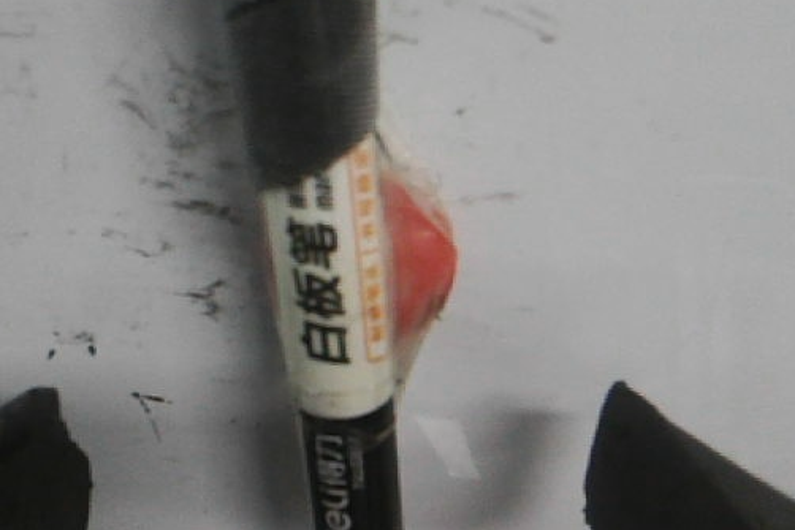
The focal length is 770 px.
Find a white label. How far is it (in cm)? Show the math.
Position in the image: (327, 220)
Endpoints: (276, 288), (386, 274)
Size in pixels = sqrt((386 - 276)^2 + (288 - 274)^2) = 111 px
Physical size: about 1.5 cm
Distance from the camera = focal length * physical size / size in pixels = 770 * 1.5 / 111 = 10.4 cm
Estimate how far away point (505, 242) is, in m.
0.127
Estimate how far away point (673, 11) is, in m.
0.113
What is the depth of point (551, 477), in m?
0.145
